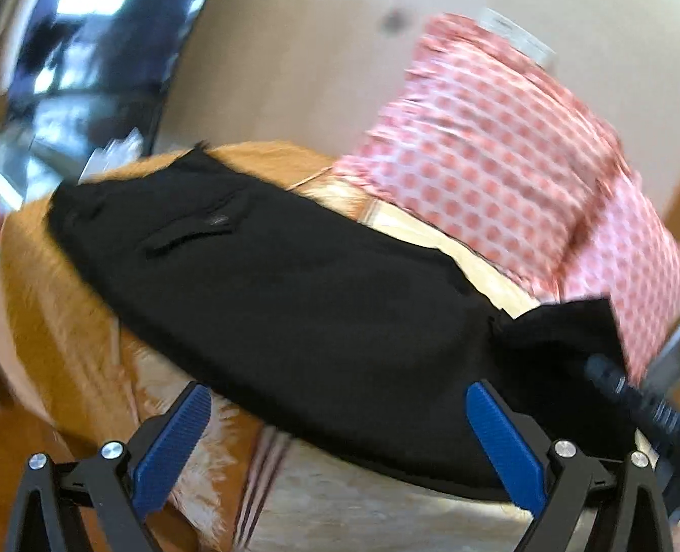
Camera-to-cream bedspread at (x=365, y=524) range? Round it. 6 in.
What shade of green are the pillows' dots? Not green; they're pinkish-red.
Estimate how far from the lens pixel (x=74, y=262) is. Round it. 5 in.
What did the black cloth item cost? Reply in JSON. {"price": null, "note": "can't tell from the photo"}
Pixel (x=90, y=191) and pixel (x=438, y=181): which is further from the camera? Pixel (x=438, y=181).
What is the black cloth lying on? It is lying on a brown and cream patterned cover.
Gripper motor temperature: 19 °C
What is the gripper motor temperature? 19 °C
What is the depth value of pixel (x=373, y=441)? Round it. 5 in.
